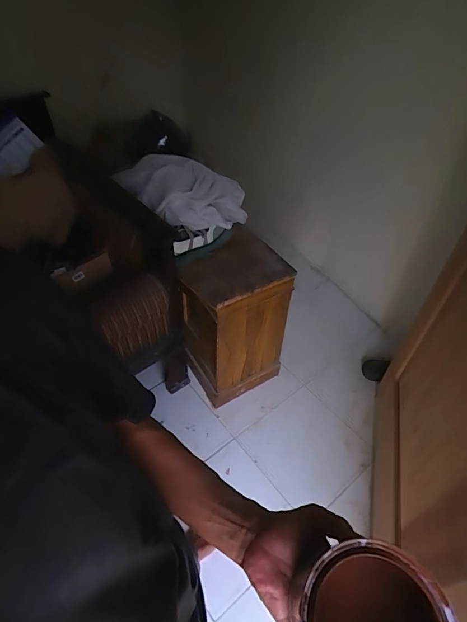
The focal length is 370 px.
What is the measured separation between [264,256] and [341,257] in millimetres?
893

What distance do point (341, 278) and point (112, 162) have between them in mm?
1344

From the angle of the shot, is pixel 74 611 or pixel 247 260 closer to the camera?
pixel 74 611

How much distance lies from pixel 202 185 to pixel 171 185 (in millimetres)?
114

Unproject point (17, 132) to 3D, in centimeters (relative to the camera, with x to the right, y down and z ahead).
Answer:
(-101.0, -83.5, 173.1)

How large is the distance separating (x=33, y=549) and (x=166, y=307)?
1.040m

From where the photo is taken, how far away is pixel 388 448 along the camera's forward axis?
1.367 m

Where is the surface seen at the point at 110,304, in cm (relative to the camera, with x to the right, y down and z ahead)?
(-45.3, -2.4, 136.1)

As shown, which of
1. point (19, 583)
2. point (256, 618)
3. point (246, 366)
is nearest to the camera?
point (19, 583)

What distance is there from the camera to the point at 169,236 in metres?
1.162

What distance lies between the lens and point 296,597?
0.350 meters

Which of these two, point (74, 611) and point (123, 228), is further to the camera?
point (123, 228)

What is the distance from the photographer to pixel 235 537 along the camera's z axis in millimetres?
390

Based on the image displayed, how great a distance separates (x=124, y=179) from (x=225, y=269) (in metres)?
0.523

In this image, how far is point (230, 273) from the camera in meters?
1.240

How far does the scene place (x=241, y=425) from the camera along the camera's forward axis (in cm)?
149.5

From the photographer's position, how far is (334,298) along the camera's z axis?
1.904 m

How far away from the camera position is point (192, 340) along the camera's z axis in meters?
1.523

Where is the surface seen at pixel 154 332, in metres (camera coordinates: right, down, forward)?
(-0.277, 0.076, 1.307)

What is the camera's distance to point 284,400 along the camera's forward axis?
1.589 meters

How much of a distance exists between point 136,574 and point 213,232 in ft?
3.579

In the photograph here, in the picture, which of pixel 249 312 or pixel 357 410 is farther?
pixel 357 410

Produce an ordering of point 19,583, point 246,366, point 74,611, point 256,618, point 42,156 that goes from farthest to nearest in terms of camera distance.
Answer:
point 42,156 > point 246,366 > point 256,618 > point 74,611 > point 19,583
